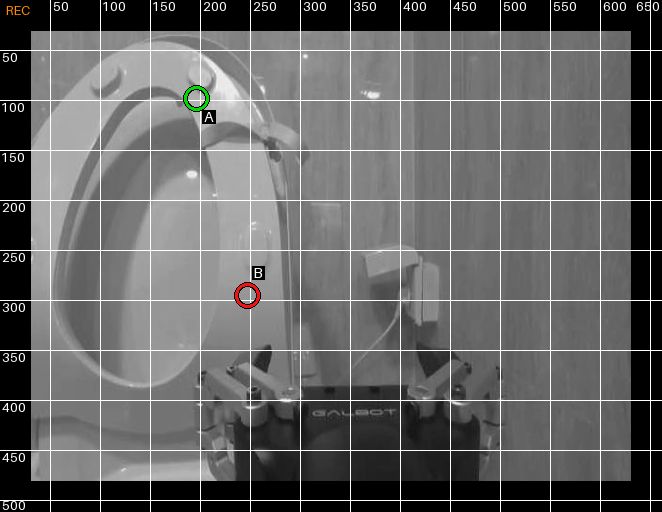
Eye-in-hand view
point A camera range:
0.408 meters
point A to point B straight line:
0.218 meters
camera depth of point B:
0.366 meters
